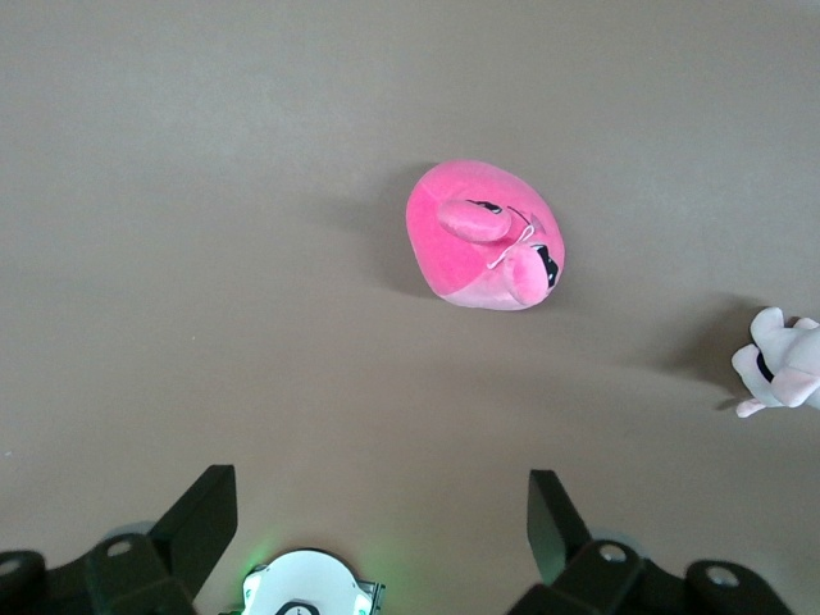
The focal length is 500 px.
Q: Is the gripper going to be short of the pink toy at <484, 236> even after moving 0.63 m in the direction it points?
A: no
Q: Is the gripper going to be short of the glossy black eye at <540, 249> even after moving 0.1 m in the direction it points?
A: yes
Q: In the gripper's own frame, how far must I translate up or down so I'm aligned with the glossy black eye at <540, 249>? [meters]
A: The up/down offset of the glossy black eye at <540, 249> from the tool axis, in the gripper's frame, is 0.094 m up.
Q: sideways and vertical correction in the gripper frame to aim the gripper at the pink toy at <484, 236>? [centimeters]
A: In gripper coordinates, pointing the fingers straight at the pink toy at <484, 236> calls for a shift of 6.8 cm right and 10.3 cm up.
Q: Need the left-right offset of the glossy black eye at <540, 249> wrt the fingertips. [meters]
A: Probably 0.119 m right.
